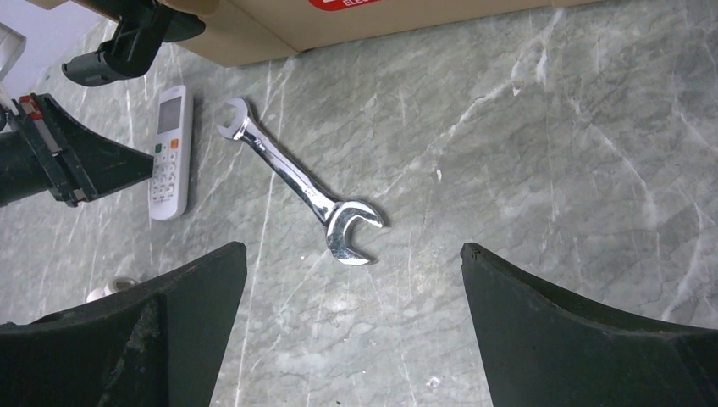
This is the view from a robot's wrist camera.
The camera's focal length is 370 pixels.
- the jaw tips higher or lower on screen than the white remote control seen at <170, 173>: lower
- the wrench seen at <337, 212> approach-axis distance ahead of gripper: 9.3 cm
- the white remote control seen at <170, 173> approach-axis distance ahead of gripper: 17.9 cm
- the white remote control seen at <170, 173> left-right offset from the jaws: left by 19.3 cm
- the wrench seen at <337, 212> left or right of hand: left
